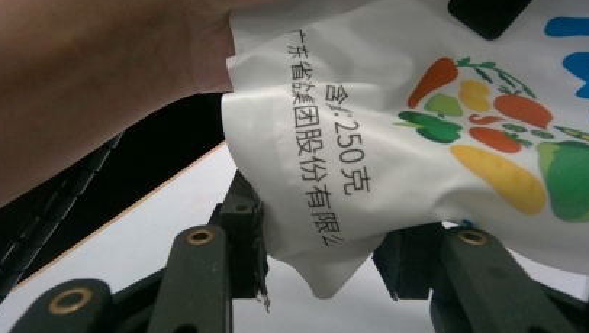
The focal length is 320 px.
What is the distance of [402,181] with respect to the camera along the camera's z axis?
7.7 centimetres

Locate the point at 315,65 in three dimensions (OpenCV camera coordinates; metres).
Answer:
(0.007, -0.033, 0.103)

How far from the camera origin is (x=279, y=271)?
0.801ft

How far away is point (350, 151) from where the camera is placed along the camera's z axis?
7.6 cm

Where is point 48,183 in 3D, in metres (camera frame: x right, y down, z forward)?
(-0.125, 0.008, 0.157)

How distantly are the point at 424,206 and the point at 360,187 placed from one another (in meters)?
0.016

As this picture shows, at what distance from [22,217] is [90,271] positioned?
17.8 cm

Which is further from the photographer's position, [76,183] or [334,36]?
[76,183]

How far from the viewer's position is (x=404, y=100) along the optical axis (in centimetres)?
10.5

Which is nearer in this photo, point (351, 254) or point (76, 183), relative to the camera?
point (351, 254)

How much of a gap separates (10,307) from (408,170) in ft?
1.246

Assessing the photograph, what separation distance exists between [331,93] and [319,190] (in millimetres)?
31

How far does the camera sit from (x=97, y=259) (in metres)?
0.315

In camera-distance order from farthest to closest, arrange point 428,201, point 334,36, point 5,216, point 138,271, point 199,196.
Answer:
point 199,196, point 138,271, point 5,216, point 334,36, point 428,201

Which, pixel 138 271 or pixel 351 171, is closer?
pixel 351 171

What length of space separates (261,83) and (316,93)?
2.3cm

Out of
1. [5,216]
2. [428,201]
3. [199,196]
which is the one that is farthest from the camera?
[199,196]

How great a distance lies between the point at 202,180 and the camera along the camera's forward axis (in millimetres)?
416

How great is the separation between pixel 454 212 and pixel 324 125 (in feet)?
0.126

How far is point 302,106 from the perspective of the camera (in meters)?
0.077

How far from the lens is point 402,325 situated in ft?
0.607

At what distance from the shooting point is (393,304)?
19.8 cm

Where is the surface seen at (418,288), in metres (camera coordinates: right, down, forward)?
(0.033, 0.033, 0.084)
